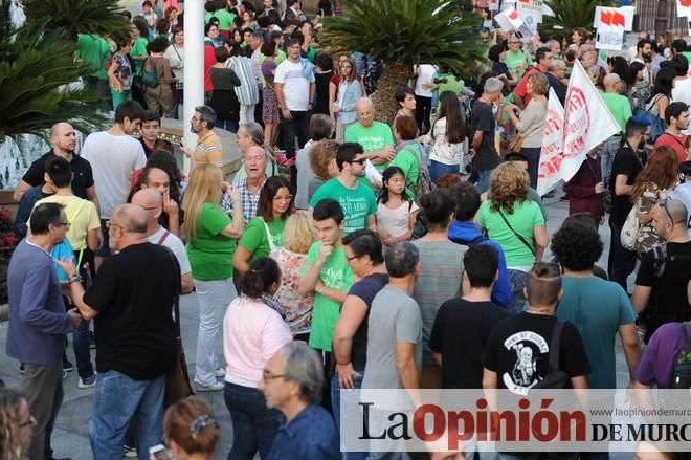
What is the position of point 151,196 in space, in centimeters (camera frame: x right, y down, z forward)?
(-118, -20, 800)

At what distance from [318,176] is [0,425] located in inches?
201

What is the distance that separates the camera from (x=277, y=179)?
28.5ft

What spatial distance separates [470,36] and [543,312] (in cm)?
924

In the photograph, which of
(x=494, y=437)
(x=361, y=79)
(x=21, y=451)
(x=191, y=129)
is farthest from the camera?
(x=361, y=79)

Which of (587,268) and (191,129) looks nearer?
(587,268)

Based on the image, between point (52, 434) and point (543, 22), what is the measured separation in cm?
1727

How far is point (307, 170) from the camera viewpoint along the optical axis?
35.9 feet

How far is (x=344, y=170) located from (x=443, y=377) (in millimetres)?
2726

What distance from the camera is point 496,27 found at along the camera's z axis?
2447 cm

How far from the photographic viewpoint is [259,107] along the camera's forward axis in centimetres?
1842

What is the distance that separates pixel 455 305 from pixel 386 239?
108 inches

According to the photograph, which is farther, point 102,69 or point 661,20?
point 661,20

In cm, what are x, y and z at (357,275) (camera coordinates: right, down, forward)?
(7, 24, 712)

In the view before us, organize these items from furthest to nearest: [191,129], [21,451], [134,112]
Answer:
[191,129] > [134,112] > [21,451]

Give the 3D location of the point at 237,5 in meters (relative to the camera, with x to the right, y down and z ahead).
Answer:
(-2.26, -4.66, 27.35)

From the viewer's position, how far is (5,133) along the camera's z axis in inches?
437

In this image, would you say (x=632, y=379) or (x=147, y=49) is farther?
(x=147, y=49)

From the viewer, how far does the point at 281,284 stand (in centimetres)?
793

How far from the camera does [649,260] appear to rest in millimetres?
8269

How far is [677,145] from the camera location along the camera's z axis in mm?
11500

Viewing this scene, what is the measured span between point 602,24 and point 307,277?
1415 centimetres

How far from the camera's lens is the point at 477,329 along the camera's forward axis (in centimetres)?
672
